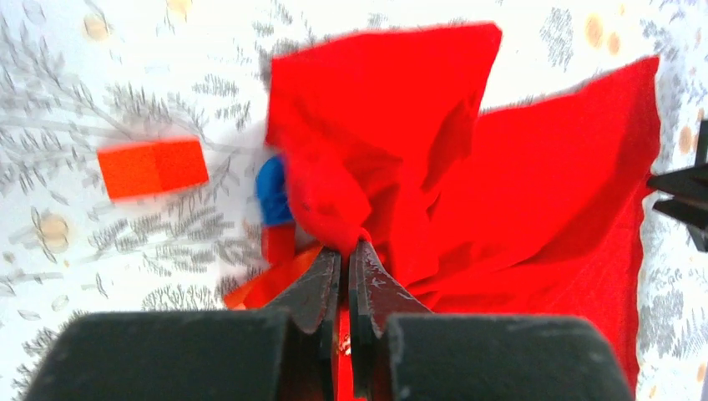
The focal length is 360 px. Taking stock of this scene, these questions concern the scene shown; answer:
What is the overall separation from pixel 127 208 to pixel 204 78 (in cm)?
7.9

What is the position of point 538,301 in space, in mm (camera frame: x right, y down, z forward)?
(173, 92, 338)

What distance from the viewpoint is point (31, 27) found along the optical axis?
15.9 centimetres

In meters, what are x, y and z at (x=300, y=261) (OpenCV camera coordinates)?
(-0.034, 0.034, 0.218)

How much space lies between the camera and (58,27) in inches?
6.43

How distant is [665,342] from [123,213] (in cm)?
69.4

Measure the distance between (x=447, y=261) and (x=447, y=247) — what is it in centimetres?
1.1

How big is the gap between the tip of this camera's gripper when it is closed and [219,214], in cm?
9.6

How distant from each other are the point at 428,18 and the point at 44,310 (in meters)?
0.292

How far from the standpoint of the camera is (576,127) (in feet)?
1.174

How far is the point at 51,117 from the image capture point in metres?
0.165

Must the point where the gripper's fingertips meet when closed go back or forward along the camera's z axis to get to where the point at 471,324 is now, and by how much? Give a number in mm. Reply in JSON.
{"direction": "back", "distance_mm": 117}

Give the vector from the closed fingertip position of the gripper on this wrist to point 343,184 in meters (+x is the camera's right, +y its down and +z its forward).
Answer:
(-0.005, -0.030, 0.057)

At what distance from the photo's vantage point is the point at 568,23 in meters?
0.342

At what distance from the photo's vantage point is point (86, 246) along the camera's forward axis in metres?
0.176

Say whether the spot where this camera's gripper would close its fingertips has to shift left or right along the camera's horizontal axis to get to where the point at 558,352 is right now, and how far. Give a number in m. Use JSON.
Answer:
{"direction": "right", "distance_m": 0.020}

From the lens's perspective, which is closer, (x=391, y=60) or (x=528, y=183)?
(x=391, y=60)

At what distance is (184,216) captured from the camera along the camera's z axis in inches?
7.75

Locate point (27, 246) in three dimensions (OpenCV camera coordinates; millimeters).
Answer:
(-153, 20, 166)

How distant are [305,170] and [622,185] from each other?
381mm

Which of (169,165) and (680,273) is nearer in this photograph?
(169,165)

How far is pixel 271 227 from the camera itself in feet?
0.717

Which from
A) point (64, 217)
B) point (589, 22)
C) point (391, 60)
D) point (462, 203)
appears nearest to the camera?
point (64, 217)

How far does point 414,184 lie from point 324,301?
17.2 cm

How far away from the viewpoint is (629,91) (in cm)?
40.1

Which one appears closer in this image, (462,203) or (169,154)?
(169,154)

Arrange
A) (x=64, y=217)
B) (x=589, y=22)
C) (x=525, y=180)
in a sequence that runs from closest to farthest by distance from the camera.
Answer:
(x=64, y=217) < (x=525, y=180) < (x=589, y=22)
